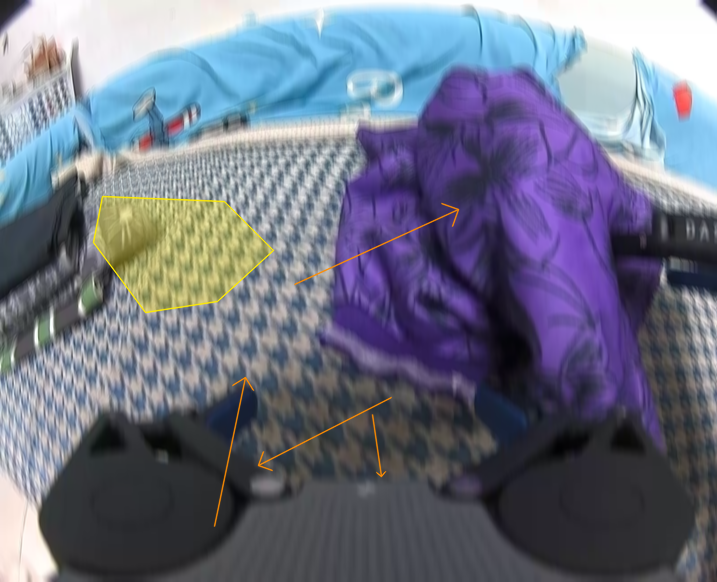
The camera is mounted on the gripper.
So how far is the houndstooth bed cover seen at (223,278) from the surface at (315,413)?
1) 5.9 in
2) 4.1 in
1

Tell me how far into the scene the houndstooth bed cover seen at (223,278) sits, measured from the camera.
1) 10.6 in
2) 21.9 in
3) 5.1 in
1

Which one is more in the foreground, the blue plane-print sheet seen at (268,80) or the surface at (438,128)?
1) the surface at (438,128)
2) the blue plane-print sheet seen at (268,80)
1

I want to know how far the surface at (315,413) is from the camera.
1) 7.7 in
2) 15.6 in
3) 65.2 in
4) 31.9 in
1

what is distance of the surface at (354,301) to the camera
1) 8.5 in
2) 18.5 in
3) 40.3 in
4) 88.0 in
1

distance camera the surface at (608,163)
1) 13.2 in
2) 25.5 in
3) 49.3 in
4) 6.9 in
4

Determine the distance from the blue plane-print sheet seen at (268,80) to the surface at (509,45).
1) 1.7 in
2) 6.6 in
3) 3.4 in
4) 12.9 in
4

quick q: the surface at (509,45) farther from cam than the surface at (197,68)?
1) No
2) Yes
1

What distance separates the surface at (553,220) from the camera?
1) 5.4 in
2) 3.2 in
1

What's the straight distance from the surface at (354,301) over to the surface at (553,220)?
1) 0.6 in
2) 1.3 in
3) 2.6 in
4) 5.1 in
4

